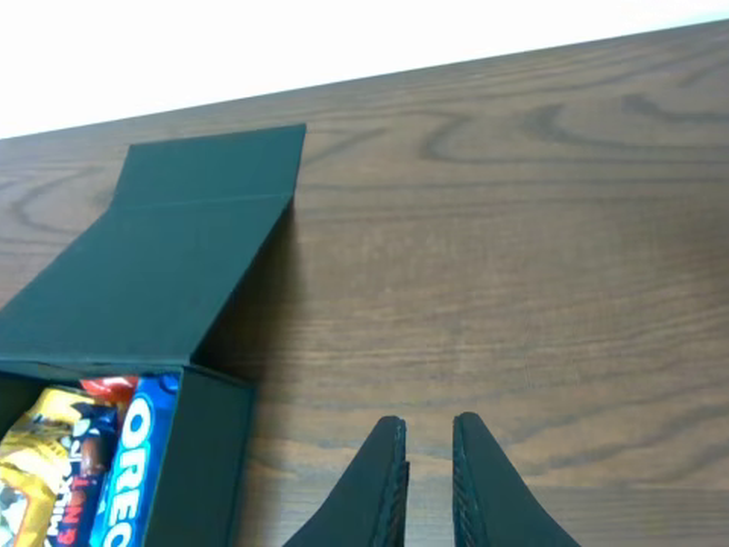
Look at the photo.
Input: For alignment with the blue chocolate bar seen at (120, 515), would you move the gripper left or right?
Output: Left.
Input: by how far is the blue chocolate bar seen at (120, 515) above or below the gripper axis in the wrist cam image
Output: 17.0 cm down.
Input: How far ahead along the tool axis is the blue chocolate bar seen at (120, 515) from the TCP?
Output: About 12.1 cm.
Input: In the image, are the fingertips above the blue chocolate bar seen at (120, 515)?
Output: Yes.
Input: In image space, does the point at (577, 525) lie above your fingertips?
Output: No.
